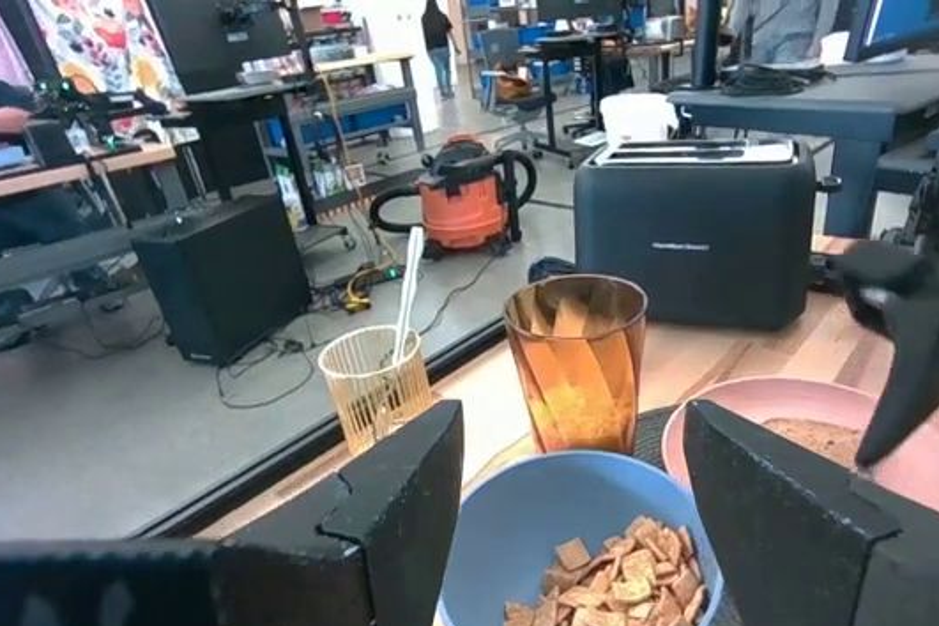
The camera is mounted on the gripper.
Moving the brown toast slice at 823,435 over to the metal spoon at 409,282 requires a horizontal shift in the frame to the left.
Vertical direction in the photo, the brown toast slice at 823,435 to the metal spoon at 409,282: up.
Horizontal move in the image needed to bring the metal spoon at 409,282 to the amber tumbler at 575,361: right.
